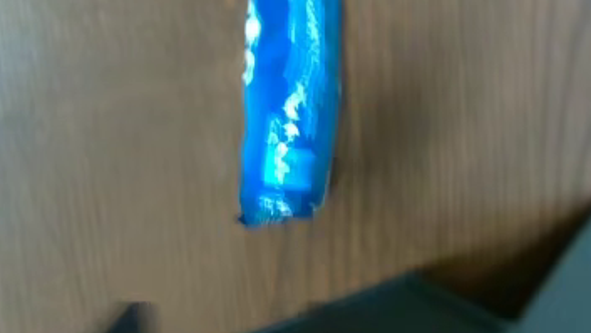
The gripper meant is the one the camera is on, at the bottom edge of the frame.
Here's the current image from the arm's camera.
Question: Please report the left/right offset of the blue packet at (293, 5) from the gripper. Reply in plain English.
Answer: Something like 3.4 centimeters right.

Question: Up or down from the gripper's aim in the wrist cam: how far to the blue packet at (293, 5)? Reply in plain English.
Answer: I'd say 1.6 centimeters up.

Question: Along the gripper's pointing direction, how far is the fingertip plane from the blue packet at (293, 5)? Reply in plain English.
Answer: 18.5 centimeters along the approach axis.

